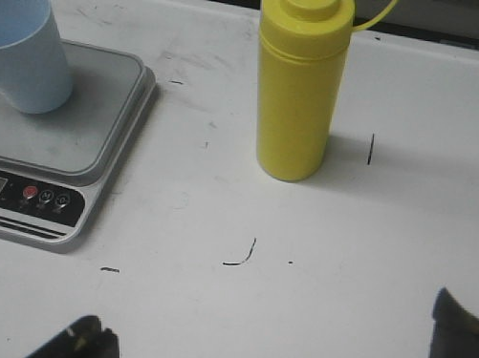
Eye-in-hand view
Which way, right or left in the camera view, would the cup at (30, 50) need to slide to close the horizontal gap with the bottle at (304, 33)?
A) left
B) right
B
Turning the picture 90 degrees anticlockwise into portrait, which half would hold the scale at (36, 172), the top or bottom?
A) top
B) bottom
B
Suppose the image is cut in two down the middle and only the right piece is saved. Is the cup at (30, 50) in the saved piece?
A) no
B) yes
A
